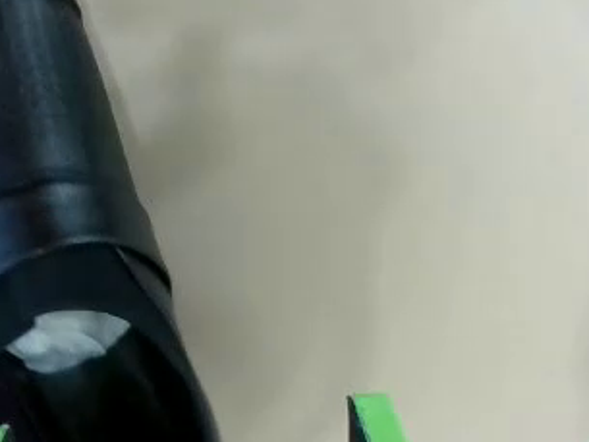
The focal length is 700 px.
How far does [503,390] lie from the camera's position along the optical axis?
34.1 centimetres

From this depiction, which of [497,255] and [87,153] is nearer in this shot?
[87,153]

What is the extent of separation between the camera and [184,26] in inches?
10.47

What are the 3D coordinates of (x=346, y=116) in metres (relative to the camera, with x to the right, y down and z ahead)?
(0.022, -0.043, 0.290)

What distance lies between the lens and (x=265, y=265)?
29.4 cm

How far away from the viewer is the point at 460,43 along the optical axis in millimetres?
297

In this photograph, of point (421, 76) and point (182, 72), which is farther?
point (421, 76)

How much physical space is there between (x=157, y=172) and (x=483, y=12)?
0.160m

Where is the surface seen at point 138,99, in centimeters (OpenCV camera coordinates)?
(-6.0, -4.8, 26.7)

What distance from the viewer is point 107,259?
19.1 centimetres

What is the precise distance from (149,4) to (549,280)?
22.6 cm

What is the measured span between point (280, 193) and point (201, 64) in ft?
0.203

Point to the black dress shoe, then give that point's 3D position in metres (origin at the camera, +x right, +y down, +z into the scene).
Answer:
(6, 151), at (-0.085, -0.021, 0.195)

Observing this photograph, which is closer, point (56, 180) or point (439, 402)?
point (56, 180)

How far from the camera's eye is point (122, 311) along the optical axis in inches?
7.31

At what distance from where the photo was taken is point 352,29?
284mm

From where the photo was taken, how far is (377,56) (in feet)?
0.946

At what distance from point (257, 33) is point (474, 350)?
0.587ft
